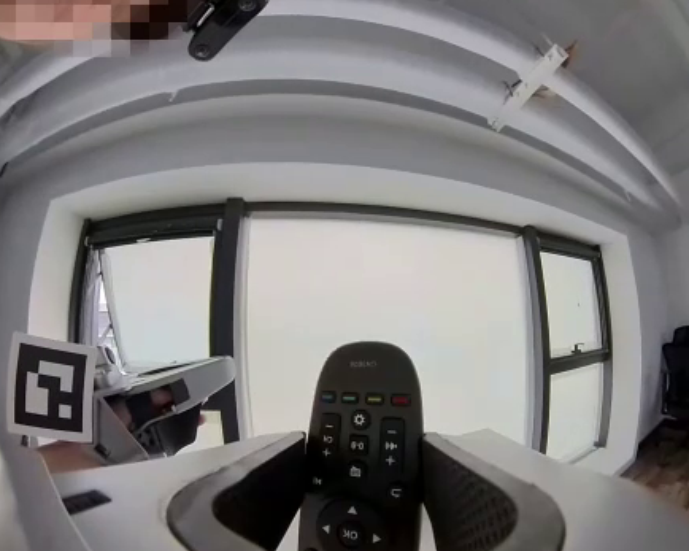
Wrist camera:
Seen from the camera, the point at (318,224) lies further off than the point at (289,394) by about 232 mm.
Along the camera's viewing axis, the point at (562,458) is 1002 mm out.
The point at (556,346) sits 1177 mm from the camera.
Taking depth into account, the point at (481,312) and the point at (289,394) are 1094 mm apart.
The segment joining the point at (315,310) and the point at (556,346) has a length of 1539 mm.
